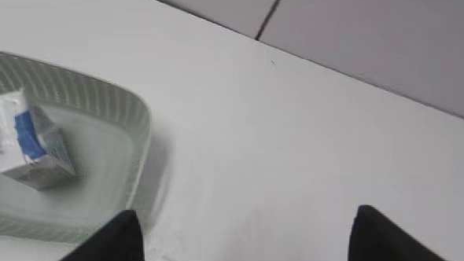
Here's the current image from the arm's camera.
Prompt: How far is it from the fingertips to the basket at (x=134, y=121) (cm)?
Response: 31.1 cm in a straight line.

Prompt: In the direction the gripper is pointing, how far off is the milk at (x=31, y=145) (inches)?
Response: That'd be 7.8 in.

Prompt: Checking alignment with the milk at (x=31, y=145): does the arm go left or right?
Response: Left.

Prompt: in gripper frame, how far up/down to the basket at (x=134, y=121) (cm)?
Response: It's 5.8 cm down.

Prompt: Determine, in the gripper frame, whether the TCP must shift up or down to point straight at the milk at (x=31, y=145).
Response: The gripper should go down.

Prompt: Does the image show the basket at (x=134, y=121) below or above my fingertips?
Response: In the image, the basket at (x=134, y=121) is above the fingertips.

